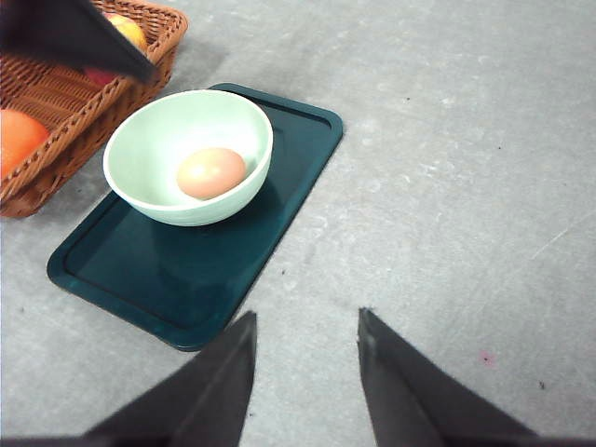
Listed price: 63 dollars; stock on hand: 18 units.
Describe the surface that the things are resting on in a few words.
A grey, speckled, concrete-like surface
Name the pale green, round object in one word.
Bowl
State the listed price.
The listed price is 63 dollars.
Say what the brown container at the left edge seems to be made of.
It seems to be made of woven wicker.
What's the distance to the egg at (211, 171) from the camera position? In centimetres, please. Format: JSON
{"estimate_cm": 34.9}
